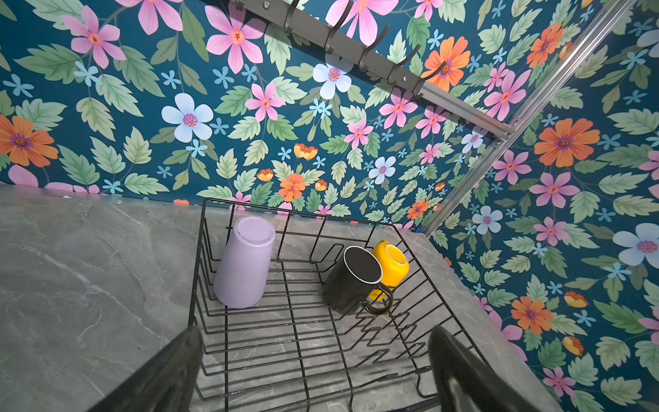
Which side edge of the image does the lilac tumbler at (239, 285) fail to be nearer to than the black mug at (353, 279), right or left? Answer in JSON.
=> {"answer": "right"}
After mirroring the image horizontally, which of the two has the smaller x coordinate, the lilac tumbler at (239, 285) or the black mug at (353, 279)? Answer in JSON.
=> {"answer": "the black mug"}
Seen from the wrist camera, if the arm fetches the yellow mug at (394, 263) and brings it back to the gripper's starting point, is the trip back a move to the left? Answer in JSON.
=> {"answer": "yes"}
